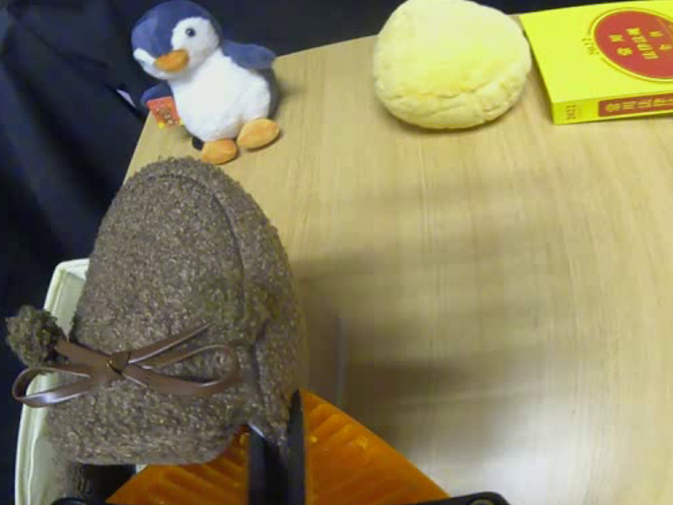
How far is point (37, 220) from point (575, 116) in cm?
98.4

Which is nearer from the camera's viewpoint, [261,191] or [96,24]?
[261,191]

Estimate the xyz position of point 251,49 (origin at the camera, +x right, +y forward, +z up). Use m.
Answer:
(-0.093, 0.449, 0.266)

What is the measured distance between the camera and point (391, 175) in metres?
0.457

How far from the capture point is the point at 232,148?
0.526 meters

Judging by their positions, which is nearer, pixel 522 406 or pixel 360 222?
pixel 522 406

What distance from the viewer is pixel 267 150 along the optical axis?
53.1 cm

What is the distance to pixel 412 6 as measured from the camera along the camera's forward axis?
415 millimetres

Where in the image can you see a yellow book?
[644,59]

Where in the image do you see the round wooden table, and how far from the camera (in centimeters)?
(590, 307), 33.2 centimeters

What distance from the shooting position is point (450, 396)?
1.131 feet

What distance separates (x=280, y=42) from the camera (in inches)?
27.49

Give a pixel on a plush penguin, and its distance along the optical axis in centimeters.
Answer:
[207, 81], 45.6 centimeters

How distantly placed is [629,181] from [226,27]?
0.692 m

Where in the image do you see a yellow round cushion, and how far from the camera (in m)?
(451, 62), 0.367 m

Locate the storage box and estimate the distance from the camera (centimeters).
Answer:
(46, 455), 24.5 centimeters

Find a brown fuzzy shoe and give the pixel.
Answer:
[179,321]

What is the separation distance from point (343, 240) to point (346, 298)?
6.9 centimetres

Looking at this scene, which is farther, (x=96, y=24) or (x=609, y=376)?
(x=96, y=24)

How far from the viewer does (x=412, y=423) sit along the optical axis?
0.344 metres

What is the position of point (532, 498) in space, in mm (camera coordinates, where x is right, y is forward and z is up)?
(165, 279, -230)

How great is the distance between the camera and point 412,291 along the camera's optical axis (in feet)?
1.299

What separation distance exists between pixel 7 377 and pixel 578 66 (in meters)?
1.035
